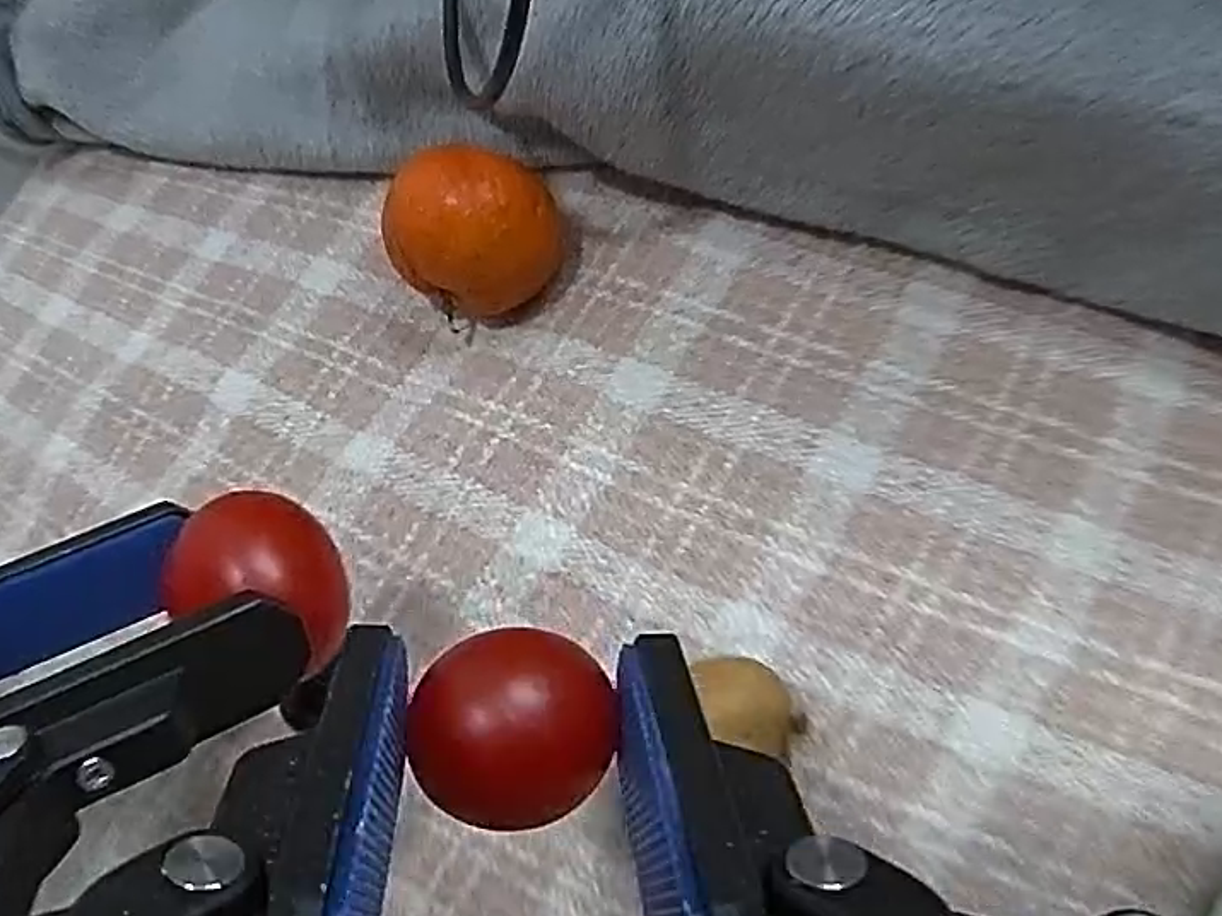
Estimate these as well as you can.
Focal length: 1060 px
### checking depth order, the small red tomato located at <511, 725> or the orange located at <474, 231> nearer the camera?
The small red tomato

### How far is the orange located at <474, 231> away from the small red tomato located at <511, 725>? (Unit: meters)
0.128 meters

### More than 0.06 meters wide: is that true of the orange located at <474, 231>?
No

